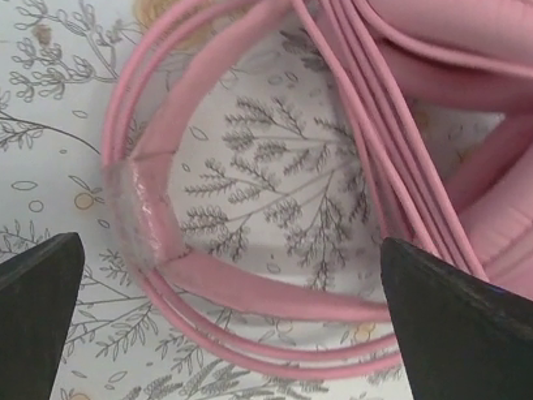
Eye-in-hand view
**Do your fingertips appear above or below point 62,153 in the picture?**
Below.

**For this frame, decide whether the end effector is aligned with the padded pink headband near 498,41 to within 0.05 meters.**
Nope.

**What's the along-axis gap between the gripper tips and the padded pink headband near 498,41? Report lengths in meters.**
0.064 meters.

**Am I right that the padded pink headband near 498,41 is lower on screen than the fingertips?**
Nope.

